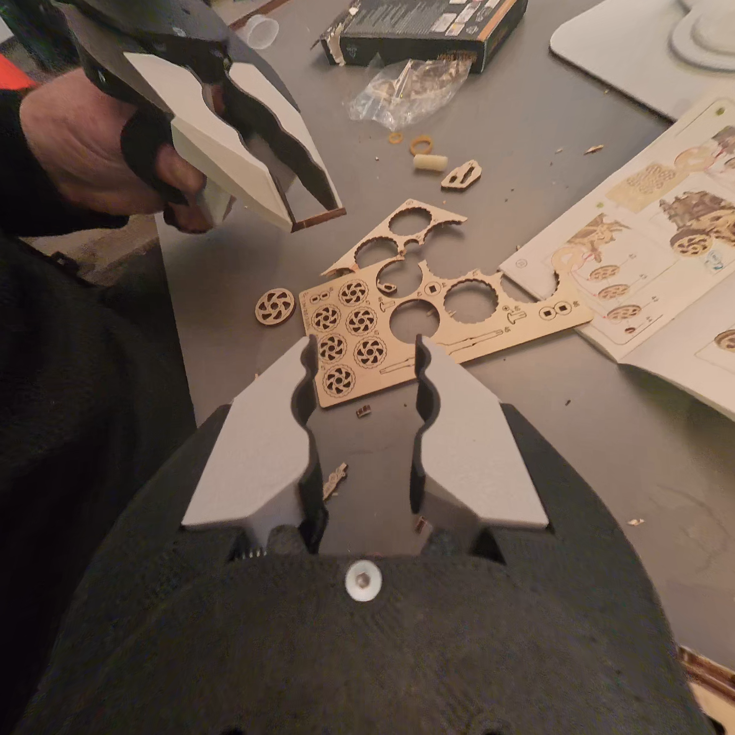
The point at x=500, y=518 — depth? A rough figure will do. 6 centimetres
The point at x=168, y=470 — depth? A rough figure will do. 7 centimetres
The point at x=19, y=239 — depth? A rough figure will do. 22 centimetres
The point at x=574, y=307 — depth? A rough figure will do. 18 centimetres
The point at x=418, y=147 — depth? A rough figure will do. 26 centimetres
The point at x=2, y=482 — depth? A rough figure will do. 12 centimetres
